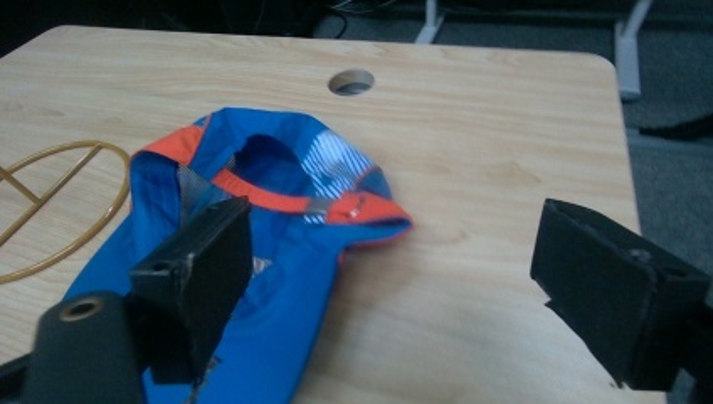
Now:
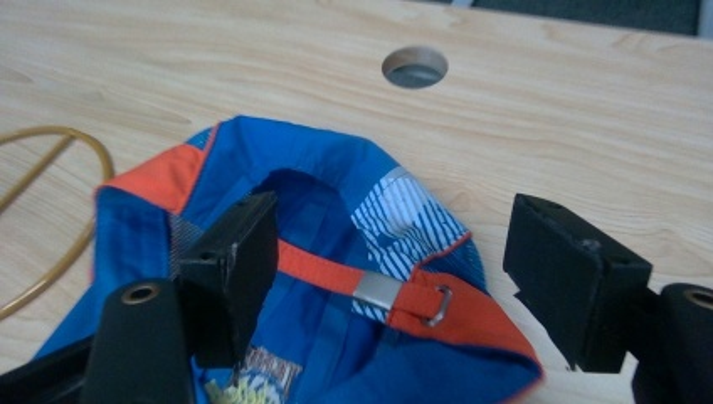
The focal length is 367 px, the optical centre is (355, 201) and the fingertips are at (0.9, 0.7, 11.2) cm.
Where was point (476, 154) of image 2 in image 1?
[392, 130]
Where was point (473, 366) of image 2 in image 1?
[374, 229]
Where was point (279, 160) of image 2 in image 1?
[252, 130]
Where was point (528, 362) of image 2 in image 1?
[404, 221]
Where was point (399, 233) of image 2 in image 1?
[332, 171]
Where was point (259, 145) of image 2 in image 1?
[239, 124]
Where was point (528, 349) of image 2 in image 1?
[406, 215]
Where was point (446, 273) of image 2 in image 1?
[362, 190]
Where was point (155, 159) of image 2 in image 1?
[172, 134]
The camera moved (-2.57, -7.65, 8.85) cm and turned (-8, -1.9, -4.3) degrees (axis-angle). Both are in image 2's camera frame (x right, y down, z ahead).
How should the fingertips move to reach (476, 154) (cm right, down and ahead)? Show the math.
In image 1: (392, 130)
Lens distortion: small
With the camera's turn undone = (392, 130) rotated by (8, 1.9, 4.3) degrees = (413, 78)
Disparity in y = 78 - 154 = -76 px
Pixels from centre = 78 - 201 = -123 px
Depth = (focal length * move down - pixels from centre * move ahead) / disparity = (367 * (-7.65) - (-123) * 8.85) / (-76) = (-2807.55 - (-1088.55)) / (-76) = -1719 / (-76) = 22.6 cm
Right of the camera = (x - centre x) * depth / focal length = (476 - 355) * 22.6 / 367 = 7.5 cm
Down from the camera = (y - centre y) * depth / focal length = (154 - 201) * 22.6 / 367 = -2.9 cm
Offset = (right, down, depth) - fingertips = (7.5, -2.9, 22.6) - (0.9, 0.7, 11.2) = (6.6, -3.6, 11.4) cm
Would closing now pinch that exact spot? no
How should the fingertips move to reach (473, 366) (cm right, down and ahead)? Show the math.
In image 1: (374, 229)
Lens distortion: small
With the camera's turn undone = (374, 229) rotated by (8, 1.9, 4.3) degrees = (386, 180)
Disparity in y = 180 - 366 = -186 px
Pixels from centre = 180 - 201 = -21 px
Depth = (focal length * move down - pixels from centre * move ahead) / disparity = (367 * (-7.65) - (-21) * 8.85) / (-186) = (-2807.55 - (-185.85)) / (-186) = -2621.7 / (-186) = 14.1 cm
Right of the camera = (x - centre x) * depth / focal length = (473 - 355) * 14.1 / 367 = 4.5 cm
Down from the camera = (y - centre y) * depth / focal length = (366 - 201) * 14.1 / 367 = 6.3 cm
Offset = (right, down, depth) - fingertips = (4.5, 6.3, 14.1) - (0.9, 0.7, 11.2) = (3.6, 5.6, 2.9) cm
Would closing now pinch that exact spot? no
